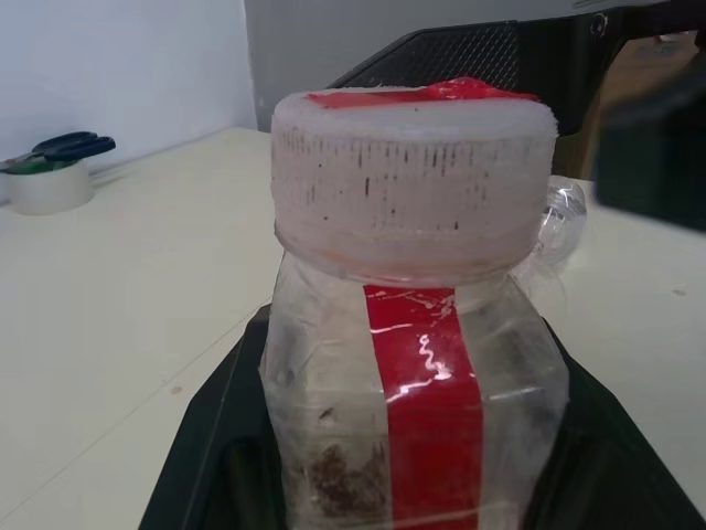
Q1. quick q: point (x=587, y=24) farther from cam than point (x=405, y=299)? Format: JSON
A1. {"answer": true}

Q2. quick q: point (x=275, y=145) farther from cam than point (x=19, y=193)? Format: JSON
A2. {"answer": false}

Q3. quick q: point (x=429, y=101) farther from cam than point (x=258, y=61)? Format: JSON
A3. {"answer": false}

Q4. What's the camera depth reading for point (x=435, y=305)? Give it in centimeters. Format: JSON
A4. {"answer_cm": 6.1}

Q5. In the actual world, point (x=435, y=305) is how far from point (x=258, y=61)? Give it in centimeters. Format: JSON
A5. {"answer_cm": 85.4}

